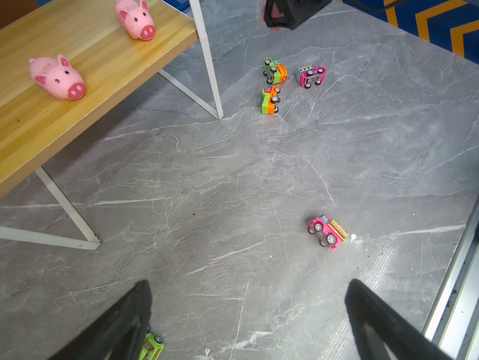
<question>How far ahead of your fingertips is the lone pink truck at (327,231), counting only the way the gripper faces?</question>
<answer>Measured along the approach axis, the fingertips are short of the lone pink truck at (327,231) by 15.8 centimeters.</answer>
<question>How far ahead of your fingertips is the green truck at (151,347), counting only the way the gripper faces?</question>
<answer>Measured along the approach axis, the fingertips are short of the green truck at (151,347) by 7.1 centimeters.</answer>
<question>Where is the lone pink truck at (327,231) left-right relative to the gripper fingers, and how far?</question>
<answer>To line the gripper up with the lone pink truck at (327,231), it needs to move 11.2 centimeters right.</answer>
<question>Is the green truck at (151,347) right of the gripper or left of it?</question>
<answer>In the photo, the green truck at (151,347) is found to the left of the gripper.</answer>
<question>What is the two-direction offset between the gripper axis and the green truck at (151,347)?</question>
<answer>The in-plane displacement from the gripper axis to the green truck at (151,347) amounts to 11.6 centimeters left and 19.4 centimeters down.</answer>
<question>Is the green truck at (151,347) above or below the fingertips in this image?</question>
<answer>The green truck at (151,347) appears below the fingertips in the image.</answer>
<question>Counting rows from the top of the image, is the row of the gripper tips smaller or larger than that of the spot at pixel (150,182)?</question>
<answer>The row number is larger for the gripper tips.</answer>
